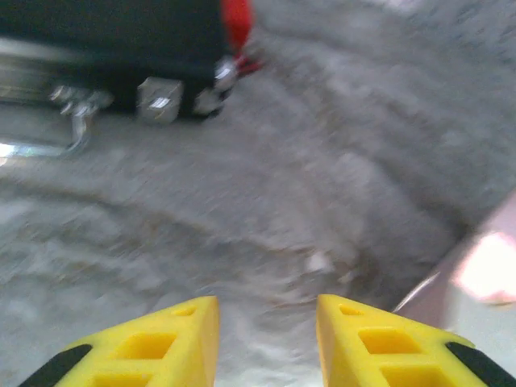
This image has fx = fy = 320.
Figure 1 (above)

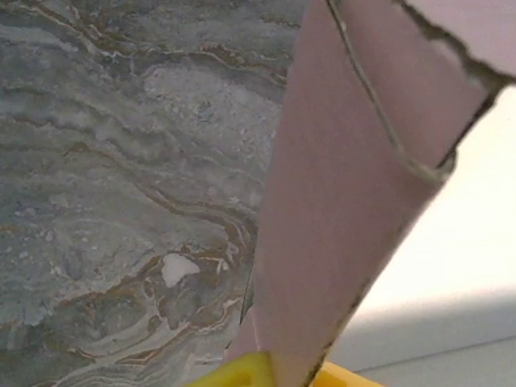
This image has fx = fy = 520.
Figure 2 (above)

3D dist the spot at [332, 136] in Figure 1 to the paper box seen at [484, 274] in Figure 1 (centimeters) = 21.1
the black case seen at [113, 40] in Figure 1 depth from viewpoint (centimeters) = 20.1
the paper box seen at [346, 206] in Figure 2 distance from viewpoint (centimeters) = 5.7
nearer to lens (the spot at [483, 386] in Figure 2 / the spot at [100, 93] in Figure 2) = spot at [483, 386] in Figure 2
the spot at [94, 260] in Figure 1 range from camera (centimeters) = 20.1
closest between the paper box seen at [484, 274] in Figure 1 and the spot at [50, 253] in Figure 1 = paper box seen at [484, 274] in Figure 1
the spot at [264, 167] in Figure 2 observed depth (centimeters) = 34.8
